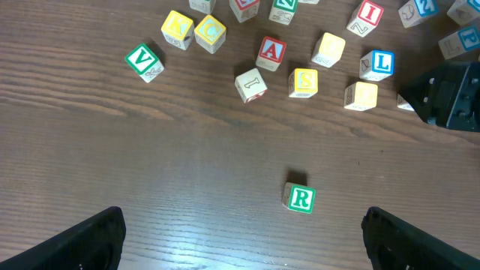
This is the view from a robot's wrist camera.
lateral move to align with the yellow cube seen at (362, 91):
0.155 meters right
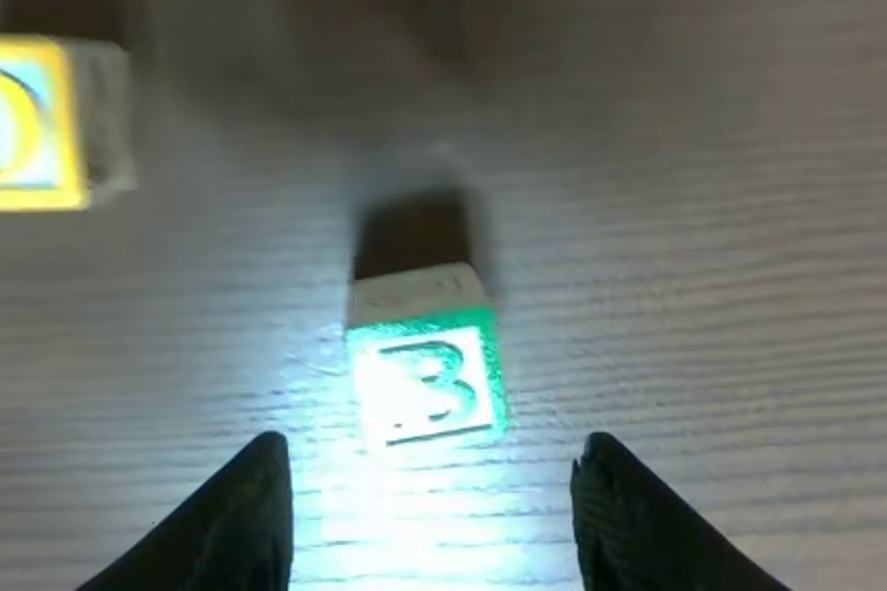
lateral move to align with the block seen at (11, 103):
0.070 meters left
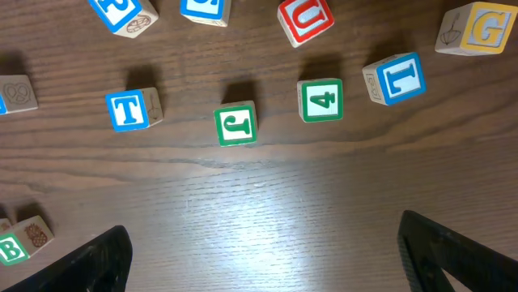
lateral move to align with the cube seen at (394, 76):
0.098 meters right
